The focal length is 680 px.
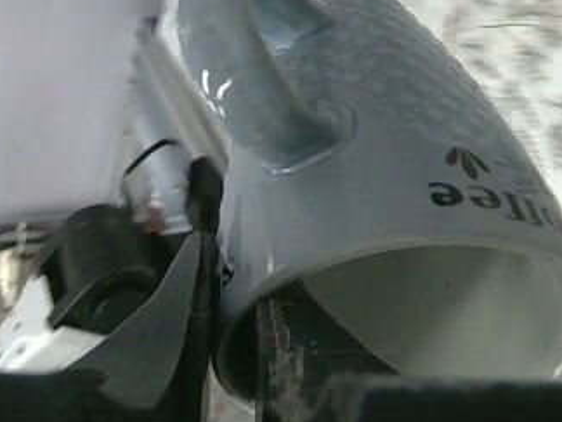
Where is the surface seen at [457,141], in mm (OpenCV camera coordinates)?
(28, -11, 111)

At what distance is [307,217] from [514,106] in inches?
9.00

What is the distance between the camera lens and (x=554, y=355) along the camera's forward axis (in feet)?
0.442

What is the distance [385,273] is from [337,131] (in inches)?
1.85

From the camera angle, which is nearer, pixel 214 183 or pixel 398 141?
pixel 398 141

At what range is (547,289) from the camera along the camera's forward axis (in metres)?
0.130

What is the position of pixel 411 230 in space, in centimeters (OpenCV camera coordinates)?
(1.8, 0.3, 9.8)

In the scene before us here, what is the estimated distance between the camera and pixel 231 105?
10.2 centimetres

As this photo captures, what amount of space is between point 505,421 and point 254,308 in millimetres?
68

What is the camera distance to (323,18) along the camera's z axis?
140mm

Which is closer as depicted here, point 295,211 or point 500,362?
point 295,211

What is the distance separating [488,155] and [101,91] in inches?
27.16

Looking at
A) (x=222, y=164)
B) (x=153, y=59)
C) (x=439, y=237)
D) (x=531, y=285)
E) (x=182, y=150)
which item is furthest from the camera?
(x=153, y=59)

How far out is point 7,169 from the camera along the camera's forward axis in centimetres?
76.9

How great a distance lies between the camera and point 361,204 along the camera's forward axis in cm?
10.2

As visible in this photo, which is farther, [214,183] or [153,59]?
[153,59]

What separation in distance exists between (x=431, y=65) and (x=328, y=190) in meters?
0.042

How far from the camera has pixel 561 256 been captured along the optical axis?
0.350ft

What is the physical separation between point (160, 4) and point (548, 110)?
50.8 centimetres

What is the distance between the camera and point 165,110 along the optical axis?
0.663 m

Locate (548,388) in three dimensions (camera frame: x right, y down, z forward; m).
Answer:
(0.013, 0.009, 0.035)

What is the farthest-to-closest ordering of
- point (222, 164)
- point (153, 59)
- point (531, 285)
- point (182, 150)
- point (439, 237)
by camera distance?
point (153, 59), point (182, 150), point (222, 164), point (531, 285), point (439, 237)

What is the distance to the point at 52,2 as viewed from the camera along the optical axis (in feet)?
2.123
